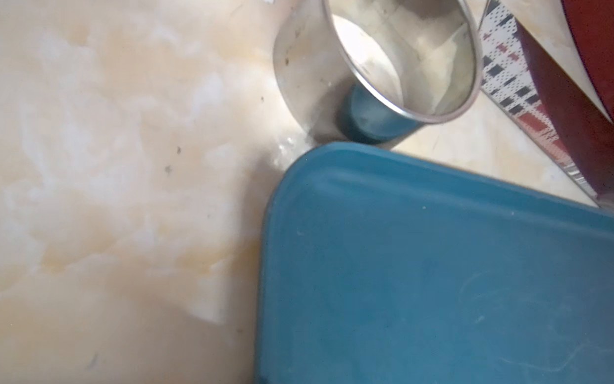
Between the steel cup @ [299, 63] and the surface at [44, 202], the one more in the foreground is the surface at [44, 202].
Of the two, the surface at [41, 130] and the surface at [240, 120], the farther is the surface at [240, 120].
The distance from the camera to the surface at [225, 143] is 11.6 cm.
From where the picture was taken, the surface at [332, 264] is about 11.8 cm away.
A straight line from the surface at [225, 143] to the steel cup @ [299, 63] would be 3.8 cm long.
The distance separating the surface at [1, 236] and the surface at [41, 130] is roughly 3.0 cm.
